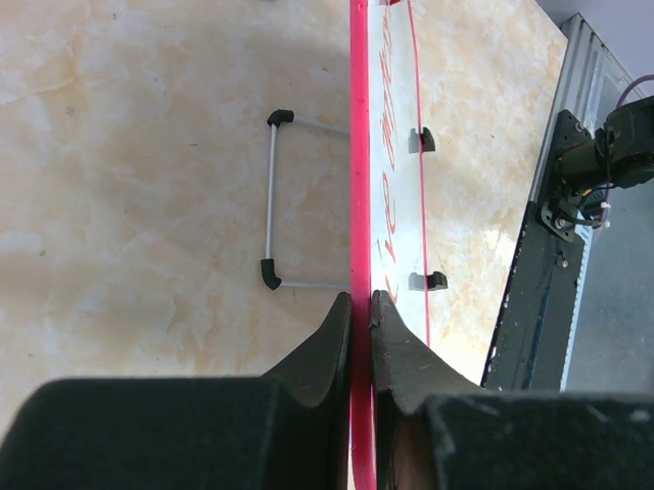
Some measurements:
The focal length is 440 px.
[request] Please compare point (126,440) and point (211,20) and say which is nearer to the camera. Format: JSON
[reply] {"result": "point (126,440)"}
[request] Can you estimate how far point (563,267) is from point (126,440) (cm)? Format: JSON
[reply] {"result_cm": 61.4}
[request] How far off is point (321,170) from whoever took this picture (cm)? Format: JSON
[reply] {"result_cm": 41.0}
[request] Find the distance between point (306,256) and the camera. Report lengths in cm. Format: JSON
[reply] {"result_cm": 38.6}
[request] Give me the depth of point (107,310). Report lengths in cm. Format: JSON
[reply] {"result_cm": 31.0}
